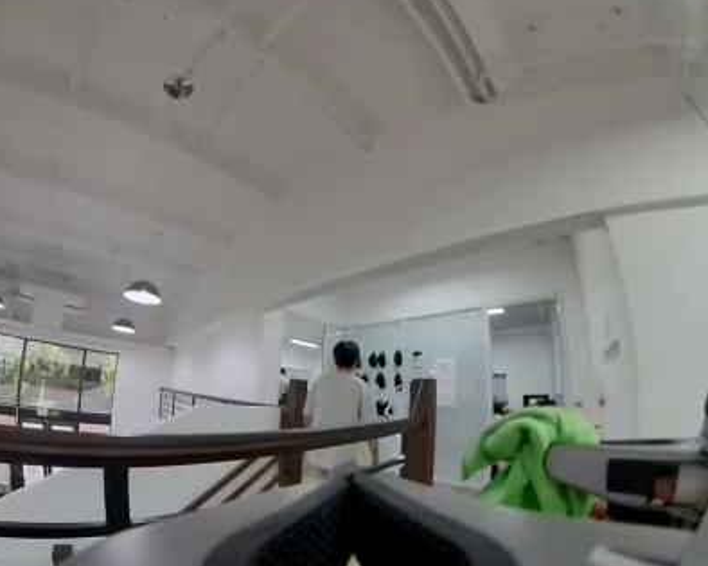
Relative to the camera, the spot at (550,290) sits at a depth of 9.8 feet.
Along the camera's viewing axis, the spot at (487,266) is 11.7 feet out.
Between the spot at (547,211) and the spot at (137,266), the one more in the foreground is the spot at (547,211).
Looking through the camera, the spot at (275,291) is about 9.6 feet away.
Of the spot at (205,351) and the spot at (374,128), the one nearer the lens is the spot at (374,128).
